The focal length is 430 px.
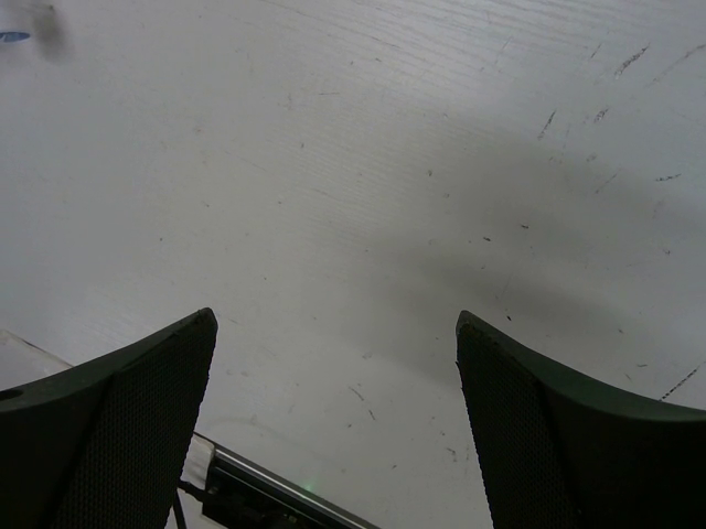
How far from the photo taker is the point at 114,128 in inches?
12.43

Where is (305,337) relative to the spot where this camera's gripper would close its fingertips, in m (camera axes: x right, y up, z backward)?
(-0.031, -0.035, -0.187)

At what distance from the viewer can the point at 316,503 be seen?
1.378 feet

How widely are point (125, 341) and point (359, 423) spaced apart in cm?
24.0

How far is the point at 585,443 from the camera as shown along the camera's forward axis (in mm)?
65

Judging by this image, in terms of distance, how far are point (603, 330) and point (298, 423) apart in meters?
0.254

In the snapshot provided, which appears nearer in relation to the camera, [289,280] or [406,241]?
[406,241]

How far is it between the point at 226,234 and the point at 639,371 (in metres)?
0.288

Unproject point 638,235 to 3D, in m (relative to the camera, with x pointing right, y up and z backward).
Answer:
(0.153, 0.019, -0.229)

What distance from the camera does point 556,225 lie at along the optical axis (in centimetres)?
24.1

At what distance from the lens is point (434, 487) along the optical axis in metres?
0.357

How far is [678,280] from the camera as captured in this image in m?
0.232

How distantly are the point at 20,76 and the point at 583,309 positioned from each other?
43.2cm

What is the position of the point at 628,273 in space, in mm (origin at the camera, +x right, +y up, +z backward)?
(154, -2, -239)

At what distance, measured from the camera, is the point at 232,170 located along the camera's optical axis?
0.297 m

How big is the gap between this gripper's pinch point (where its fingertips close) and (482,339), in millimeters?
53

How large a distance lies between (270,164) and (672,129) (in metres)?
0.223

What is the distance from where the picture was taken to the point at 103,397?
3.26 inches

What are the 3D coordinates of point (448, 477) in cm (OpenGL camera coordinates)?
(7.7, -16.7, -34.7)

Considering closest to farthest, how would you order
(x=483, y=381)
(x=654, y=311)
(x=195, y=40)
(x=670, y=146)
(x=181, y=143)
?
(x=483, y=381)
(x=670, y=146)
(x=654, y=311)
(x=195, y=40)
(x=181, y=143)

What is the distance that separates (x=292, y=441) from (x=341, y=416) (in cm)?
6.7

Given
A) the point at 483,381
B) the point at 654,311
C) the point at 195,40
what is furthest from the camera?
the point at 195,40

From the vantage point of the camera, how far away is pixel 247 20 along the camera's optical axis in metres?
0.252

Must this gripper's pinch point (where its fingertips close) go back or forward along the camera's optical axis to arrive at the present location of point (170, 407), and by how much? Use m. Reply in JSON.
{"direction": "back", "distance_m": 0.037}

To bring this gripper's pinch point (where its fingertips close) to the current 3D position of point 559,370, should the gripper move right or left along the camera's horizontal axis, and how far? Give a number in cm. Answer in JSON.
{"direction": "right", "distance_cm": 5.1}

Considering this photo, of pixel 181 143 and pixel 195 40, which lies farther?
pixel 181 143

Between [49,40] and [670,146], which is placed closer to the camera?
[670,146]
